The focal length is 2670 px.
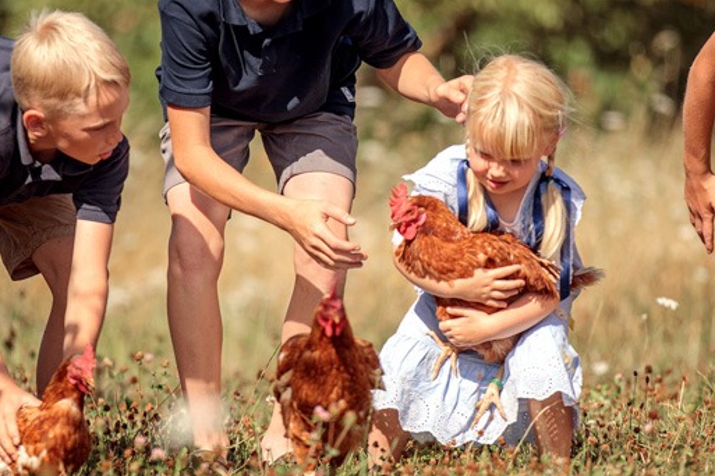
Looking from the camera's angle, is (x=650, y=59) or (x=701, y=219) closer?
(x=701, y=219)

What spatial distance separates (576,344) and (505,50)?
12.3 feet

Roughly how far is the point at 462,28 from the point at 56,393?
1670 cm

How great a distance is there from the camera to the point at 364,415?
7908 millimetres

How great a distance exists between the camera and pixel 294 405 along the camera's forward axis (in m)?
7.89

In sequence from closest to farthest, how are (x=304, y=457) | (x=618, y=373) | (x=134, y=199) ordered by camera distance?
(x=304, y=457) → (x=618, y=373) → (x=134, y=199)

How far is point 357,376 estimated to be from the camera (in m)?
7.86

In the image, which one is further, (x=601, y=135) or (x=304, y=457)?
(x=601, y=135)

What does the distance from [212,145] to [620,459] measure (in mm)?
1940

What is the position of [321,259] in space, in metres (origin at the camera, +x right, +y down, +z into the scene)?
(-0.11, 0.06, 7.91)

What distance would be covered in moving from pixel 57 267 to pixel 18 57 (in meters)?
1.49

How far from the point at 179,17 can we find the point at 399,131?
50.1 feet

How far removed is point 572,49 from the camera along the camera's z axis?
24368mm

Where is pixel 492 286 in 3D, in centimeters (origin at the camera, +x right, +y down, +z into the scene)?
(42, 15, 828)

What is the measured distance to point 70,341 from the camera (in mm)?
8656

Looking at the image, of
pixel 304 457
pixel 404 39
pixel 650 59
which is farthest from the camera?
pixel 650 59

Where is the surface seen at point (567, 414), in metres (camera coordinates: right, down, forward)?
(0.68, 0.57, 8.61)

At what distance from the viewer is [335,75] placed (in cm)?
959

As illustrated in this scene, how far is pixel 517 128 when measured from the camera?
8.15 m

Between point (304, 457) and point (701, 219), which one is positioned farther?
point (701, 219)

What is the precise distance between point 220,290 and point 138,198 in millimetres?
2510

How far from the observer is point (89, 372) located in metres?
7.94

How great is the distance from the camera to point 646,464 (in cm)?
820
